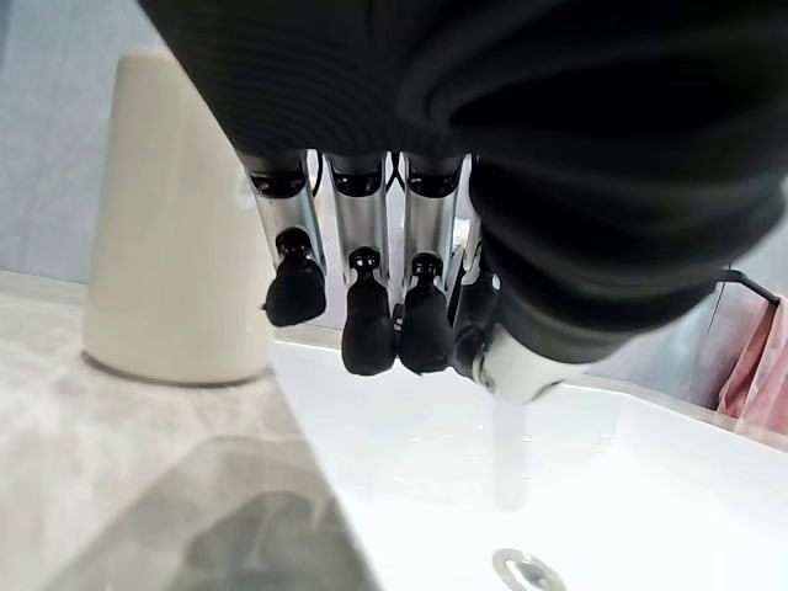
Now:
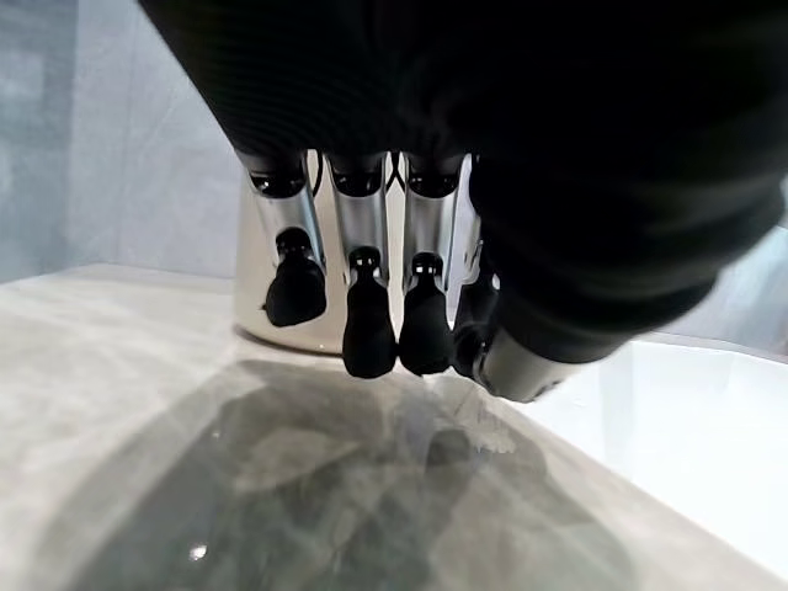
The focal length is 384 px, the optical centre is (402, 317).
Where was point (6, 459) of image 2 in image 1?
out of view
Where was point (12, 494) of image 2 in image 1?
out of view
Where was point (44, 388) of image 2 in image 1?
out of view
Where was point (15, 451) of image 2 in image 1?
out of view
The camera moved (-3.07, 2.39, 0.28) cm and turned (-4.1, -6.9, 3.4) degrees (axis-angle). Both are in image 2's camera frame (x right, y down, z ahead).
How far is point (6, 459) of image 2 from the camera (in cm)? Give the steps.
In image 1: out of view, so can't triangulate
Estimated depth ~ 10.0 cm
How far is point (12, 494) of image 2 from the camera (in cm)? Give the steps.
In image 1: out of view, so can't triangulate
Estimated depth ~ 8.6 cm
